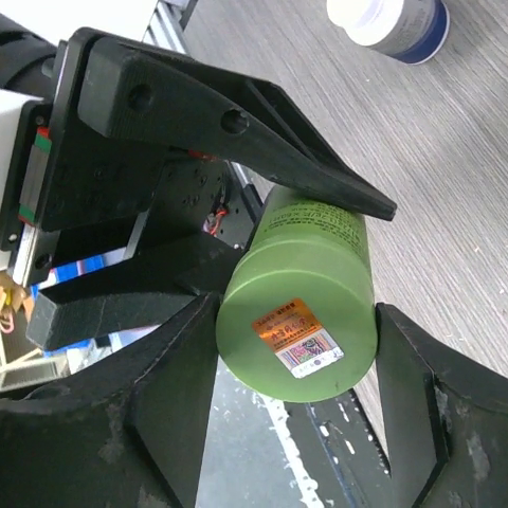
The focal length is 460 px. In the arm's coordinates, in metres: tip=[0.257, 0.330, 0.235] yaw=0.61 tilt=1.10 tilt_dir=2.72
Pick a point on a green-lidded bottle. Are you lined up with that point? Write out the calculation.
Green-lidded bottle: pixel (294, 327)
Going straight down, the gripper lands at: (295, 307)
Gap right in the image: about 0.012 m
Gap up in the image: about -0.004 m
Image right, in the arm's axes = (cos(yaw), sin(yaw)) = (cos(0.61), sin(0.61)) = (0.820, 0.573)
Image up, in the arm's axes = (-sin(yaw), cos(yaw)) = (-0.573, 0.820)
Move = gap right * image right + gap up * image up = 0.012 * (0.820, 0.573) + (-0.004) * (-0.573, 0.820) = (0.012, 0.004) m
Goal = tip + move = (0.257, 0.330) + (0.012, 0.004) = (0.269, 0.334) m
Distance to move = sqrt(0.012^2 + 0.004^2) = 0.013 m
Lined up (within 0.02 m)? 0.013 < 0.02, so yes
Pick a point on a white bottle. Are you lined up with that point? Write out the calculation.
White bottle: pixel (400, 26)
Going straight down, the gripper lands at: (295, 307)
Gap right in the image: about -0.064 m (measured in the arm's xy plane; from this camera angle, the point appears right of the landing spot)
Gap up in the image: about 0.168 m
Image right, in the arm's axes = (cos(yaw), sin(yaw)) = (cos(0.61), sin(0.61)) = (0.820, 0.573)
Image up, in the arm's axes = (-sin(yaw), cos(yaw)) = (-0.573, 0.820)
Move = gap right * image right + gap up * image up = -0.064 * (0.820, 0.573) + 0.168 * (-0.573, 0.820) = (-0.149, 0.101) m
Goal = tip + move = (0.257, 0.330) + (-0.149, 0.101) = (0.108, 0.431) m
Distance to move = sqrt((-0.149)^2 + 0.101^2) = 0.180 m
Lined up (within 0.02 m)? 0.180 >= 0.02, so no
